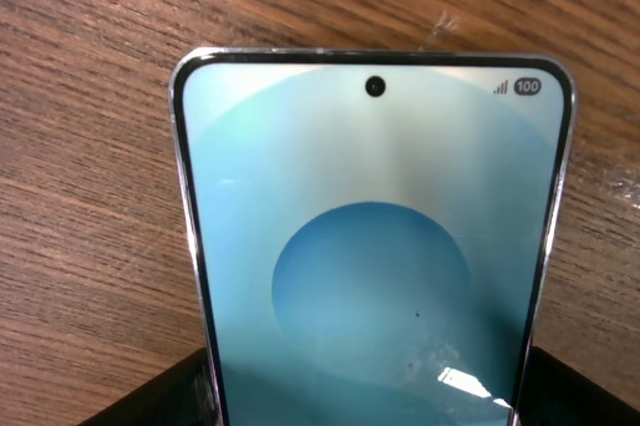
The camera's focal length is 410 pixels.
Q1. How do I get my jaws over to the phone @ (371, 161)? Need all three directions. I need it in centimetres.
A1. 0.0cm right / 5.1cm up / 0.1cm back

